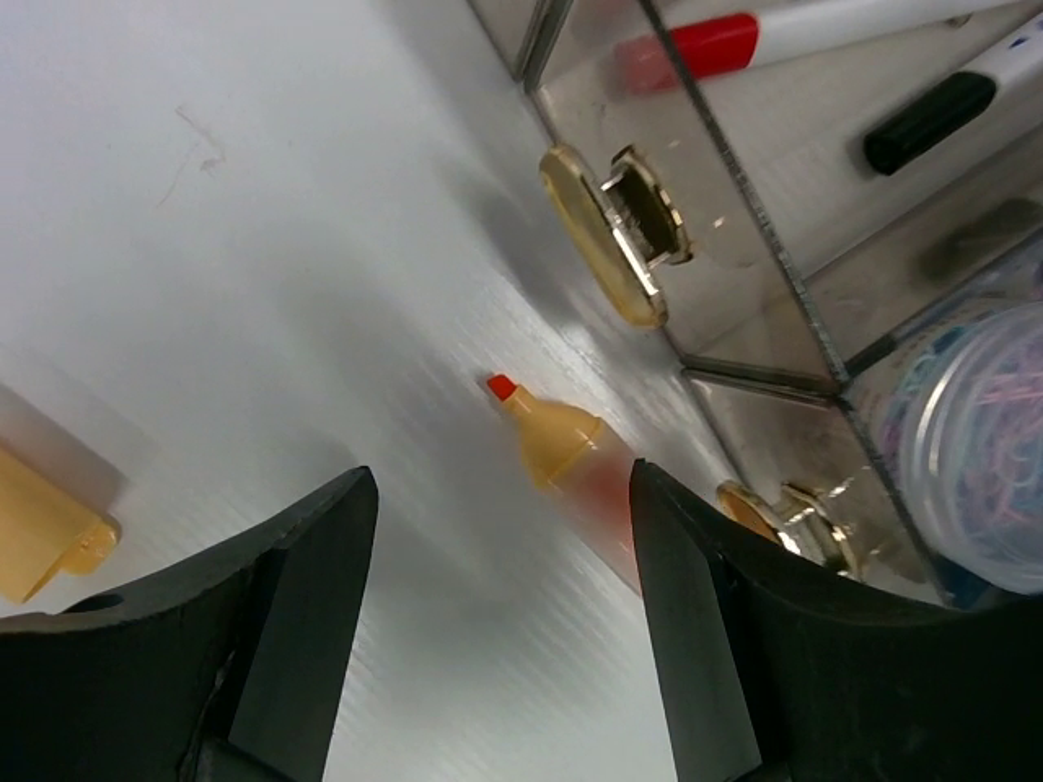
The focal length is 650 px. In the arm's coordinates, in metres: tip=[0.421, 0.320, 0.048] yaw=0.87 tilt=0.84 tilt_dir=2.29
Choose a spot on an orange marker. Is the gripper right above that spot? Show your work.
Orange marker: at (577, 460)
Spot straight below the gripper: (495, 469)
Gap right in the image ≈ 0.021 m
Gap up in the image ≈ 0.002 m
Image right, in the arm's axes = (cos(yaw), sin(yaw)) = (cos(0.87), sin(0.87)) = (0.645, 0.764)
Image up, in the arm's axes = (-sin(yaw), cos(yaw)) = (-0.764, 0.645)
Move = gap right × image right + gap up × image up = 0.021 × (0.645, 0.764) + 0.002 × (-0.764, 0.645) = (0.012, 0.017) m
Target = tip + move = (0.421, 0.320) + (0.012, 0.017) = (0.433, 0.337) m
Distance to move = √(0.012² + 0.017²) = 0.021 m
Lined up (within 0.02 m)? 0.021 ≥ 0.02, so no
